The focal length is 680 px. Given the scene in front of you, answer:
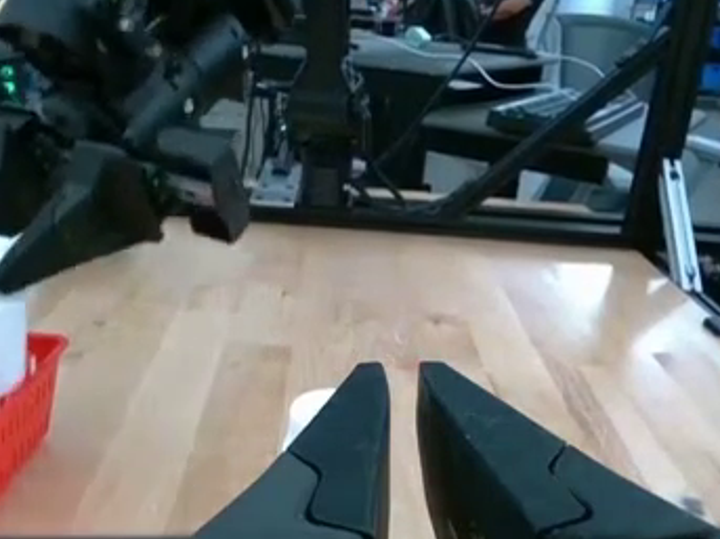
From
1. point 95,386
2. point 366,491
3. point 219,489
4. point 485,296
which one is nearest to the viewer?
point 366,491

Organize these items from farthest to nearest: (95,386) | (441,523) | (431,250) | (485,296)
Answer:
1. (431,250)
2. (485,296)
3. (95,386)
4. (441,523)

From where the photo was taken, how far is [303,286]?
0.599 metres

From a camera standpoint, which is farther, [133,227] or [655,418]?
[655,418]

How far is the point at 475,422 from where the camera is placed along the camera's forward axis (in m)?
0.083

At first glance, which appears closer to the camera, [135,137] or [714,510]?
[135,137]

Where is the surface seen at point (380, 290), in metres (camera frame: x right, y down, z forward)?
(0.018, 0.018, 0.604)

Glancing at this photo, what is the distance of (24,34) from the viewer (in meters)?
0.297

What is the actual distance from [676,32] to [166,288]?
1.862ft

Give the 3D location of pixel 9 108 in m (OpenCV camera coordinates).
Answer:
(-0.182, -0.084, 0.344)

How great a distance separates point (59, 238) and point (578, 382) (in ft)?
1.162

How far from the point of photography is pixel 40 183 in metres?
0.351

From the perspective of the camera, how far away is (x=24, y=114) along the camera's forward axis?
341 mm

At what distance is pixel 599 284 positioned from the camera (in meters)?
0.667

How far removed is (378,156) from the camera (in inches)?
39.46

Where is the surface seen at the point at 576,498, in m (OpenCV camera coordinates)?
(0.020, 0.021, 0.064)

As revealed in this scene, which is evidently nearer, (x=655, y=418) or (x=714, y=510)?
(x=714, y=510)

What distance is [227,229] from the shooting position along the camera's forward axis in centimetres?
32.3

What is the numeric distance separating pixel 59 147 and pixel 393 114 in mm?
749

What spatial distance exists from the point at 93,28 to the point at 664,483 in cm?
38.1

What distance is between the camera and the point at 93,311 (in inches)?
20.49

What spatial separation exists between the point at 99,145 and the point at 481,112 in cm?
92.5

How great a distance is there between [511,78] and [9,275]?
3.874 ft
